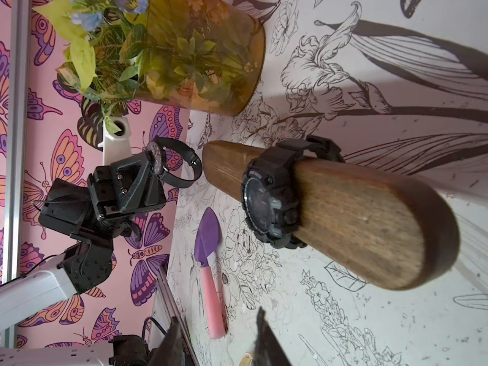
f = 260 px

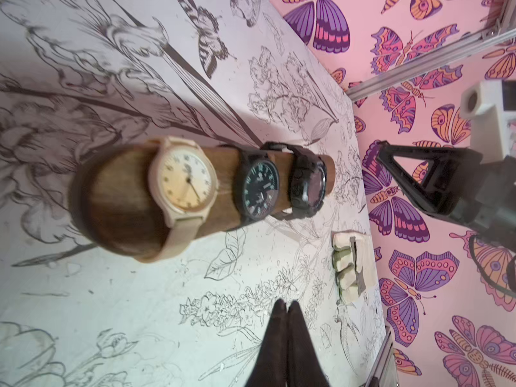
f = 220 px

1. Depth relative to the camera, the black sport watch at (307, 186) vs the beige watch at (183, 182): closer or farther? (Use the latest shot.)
farther
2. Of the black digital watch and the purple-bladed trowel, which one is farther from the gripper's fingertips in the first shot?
purple-bladed trowel
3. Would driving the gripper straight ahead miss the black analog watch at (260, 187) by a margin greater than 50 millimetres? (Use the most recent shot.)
no
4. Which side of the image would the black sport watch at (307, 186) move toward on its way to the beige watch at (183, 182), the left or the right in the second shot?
left
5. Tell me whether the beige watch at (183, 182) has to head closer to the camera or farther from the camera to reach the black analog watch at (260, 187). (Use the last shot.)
farther
